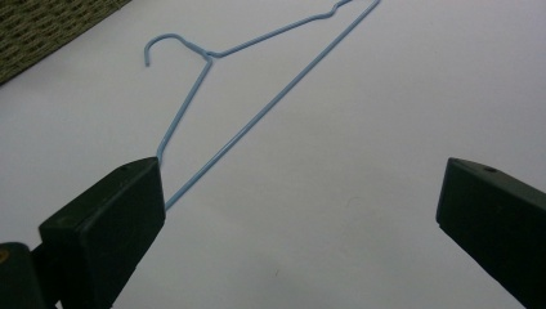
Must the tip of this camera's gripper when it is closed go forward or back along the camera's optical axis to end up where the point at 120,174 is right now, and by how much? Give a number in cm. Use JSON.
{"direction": "back", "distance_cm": 3.3}

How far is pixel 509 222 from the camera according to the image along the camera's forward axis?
7.0 cm

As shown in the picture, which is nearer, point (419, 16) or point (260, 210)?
point (260, 210)

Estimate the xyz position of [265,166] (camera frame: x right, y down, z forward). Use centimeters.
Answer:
(-0.6, 1.1, 23.6)

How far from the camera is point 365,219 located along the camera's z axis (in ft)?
0.664

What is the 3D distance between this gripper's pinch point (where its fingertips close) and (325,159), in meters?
0.126

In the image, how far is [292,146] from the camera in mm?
245

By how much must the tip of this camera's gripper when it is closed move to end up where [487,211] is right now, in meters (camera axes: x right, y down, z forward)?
(0.050, 0.009, -0.037)

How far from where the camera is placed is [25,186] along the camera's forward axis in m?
0.254

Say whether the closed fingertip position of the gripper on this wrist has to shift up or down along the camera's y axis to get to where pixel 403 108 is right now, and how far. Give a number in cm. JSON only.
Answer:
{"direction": "up", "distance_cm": 4.8}

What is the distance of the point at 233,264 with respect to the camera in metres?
0.196

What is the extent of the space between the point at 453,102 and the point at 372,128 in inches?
3.11

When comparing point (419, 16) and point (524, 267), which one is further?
point (419, 16)

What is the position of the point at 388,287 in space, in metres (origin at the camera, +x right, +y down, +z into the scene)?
(0.074, 0.085, 0.177)

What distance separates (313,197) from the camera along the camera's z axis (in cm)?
21.6

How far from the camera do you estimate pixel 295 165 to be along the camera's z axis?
23.4cm

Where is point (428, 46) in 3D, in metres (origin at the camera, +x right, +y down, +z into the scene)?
(0.164, -0.113, 0.293)

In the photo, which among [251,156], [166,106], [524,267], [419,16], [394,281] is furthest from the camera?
[419,16]

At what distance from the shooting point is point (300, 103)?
27.0cm

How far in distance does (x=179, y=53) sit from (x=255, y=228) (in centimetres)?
24.1

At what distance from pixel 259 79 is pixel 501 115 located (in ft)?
0.728

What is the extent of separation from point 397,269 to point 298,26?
28.4 centimetres

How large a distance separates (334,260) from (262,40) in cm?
25.7

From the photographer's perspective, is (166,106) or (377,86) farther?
(166,106)

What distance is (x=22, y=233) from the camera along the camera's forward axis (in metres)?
0.228

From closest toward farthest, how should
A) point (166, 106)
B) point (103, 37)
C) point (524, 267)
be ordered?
1. point (524, 267)
2. point (166, 106)
3. point (103, 37)

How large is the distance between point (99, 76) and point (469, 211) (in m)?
0.377
